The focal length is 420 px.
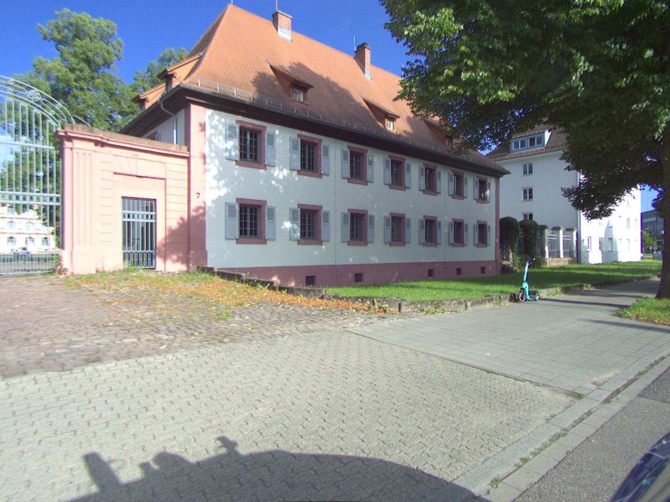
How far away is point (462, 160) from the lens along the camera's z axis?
86.6 ft

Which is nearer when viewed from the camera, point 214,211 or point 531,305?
point 531,305

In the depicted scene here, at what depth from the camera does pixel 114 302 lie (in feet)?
29.1

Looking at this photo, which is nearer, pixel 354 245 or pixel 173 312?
pixel 173 312

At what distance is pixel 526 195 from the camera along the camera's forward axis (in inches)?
1845

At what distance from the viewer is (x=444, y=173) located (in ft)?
84.2

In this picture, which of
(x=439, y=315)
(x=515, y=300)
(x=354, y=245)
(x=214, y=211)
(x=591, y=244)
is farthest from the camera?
(x=591, y=244)

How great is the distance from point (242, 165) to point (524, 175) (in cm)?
3922

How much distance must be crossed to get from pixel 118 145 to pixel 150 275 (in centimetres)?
434

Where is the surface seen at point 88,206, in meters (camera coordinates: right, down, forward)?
(-7.66, -1.33, 12.76)

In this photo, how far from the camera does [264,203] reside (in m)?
16.9

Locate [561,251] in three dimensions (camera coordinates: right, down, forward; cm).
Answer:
(2069, 4, 3848)

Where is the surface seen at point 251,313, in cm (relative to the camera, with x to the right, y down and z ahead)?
(-168, 121, 833)

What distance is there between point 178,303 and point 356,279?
1244 centimetres

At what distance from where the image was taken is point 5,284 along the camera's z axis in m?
10.4

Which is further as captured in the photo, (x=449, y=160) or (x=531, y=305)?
(x=449, y=160)

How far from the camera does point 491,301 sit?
37.0 ft

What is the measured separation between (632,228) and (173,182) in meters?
58.5

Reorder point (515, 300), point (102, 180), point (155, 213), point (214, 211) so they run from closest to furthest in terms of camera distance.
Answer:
point (515, 300), point (102, 180), point (155, 213), point (214, 211)

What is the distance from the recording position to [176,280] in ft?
40.6

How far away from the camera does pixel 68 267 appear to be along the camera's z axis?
1231 cm

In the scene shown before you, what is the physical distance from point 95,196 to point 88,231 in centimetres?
108

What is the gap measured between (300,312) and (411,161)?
16.7m
